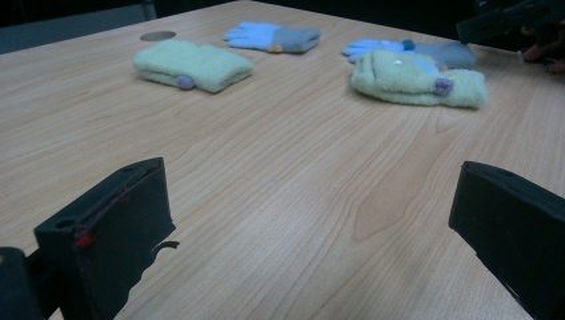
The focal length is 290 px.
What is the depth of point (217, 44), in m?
0.384
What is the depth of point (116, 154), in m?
0.204
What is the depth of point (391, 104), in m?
0.258
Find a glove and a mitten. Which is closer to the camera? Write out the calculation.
Glove: at (399, 76), depth ≈ 24.7 cm
Mitten: at (271, 38), depth ≈ 36.9 cm
Depths: 24.7 < 36.9
Closer: glove
